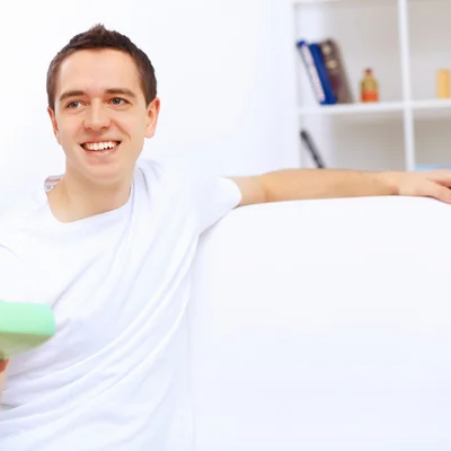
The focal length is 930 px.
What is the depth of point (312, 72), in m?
3.742
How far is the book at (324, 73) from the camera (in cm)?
373.2
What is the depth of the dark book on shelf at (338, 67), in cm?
375.2
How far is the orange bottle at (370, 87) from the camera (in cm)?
388.9
